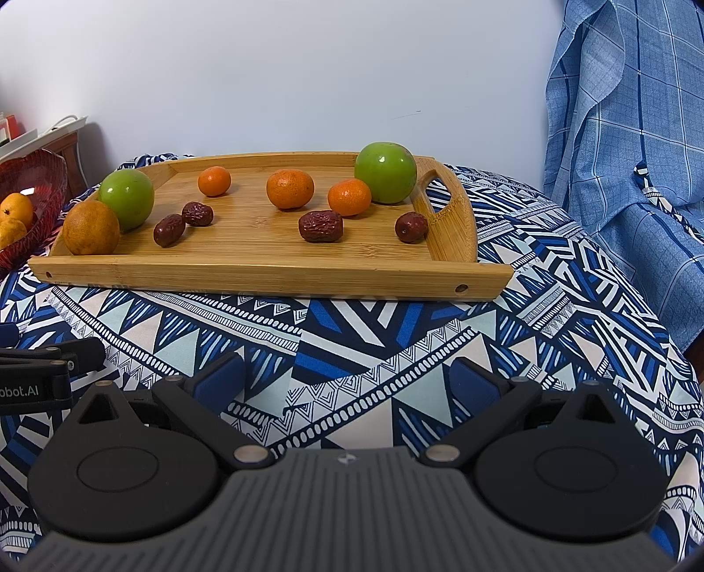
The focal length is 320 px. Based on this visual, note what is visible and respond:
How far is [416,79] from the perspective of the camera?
46.5 cm

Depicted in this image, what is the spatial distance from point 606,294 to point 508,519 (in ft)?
0.918

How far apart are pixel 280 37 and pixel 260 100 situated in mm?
122

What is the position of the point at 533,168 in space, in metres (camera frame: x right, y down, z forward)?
(0.358, -0.216, 0.533)

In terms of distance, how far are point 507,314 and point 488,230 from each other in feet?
0.391

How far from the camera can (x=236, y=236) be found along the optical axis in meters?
0.240

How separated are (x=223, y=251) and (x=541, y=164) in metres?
0.589

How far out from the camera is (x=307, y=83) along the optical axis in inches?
18.88

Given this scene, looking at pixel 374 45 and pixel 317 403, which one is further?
pixel 374 45

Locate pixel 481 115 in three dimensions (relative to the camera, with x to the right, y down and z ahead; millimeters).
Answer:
(235, -287, 489)

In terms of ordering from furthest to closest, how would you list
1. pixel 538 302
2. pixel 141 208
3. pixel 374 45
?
pixel 374 45
pixel 141 208
pixel 538 302

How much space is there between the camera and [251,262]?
0.584 feet

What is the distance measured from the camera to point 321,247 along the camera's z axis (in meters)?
0.227

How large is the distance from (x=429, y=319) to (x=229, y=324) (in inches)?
4.50

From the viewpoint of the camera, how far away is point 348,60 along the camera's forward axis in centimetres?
45.4

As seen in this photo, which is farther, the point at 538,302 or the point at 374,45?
the point at 374,45

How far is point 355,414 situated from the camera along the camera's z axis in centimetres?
13.7

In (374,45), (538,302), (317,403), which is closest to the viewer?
(317,403)

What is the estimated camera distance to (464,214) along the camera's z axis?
0.707 feet

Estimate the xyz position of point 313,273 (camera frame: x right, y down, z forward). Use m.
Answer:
(-0.019, -0.004, 0.180)

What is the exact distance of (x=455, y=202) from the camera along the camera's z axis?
0.235 m

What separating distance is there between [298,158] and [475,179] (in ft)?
0.826

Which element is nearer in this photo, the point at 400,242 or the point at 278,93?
the point at 400,242
